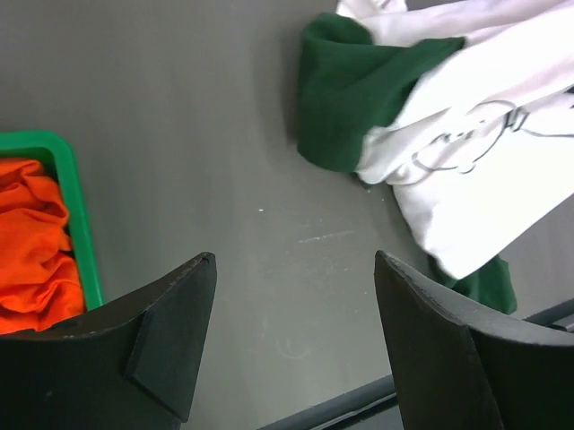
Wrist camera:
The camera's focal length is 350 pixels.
From the lens, the point at x=473, y=383 is about 6.6 cm away.
The point at x=32, y=175 is at a depth of 24.3 cm.
In camera coordinates, the point at x=421, y=292 has a depth of 9.7 cm.
In this photo, of the point at x=83, y=254 and the point at x=182, y=33, the more distant one is the point at x=182, y=33.
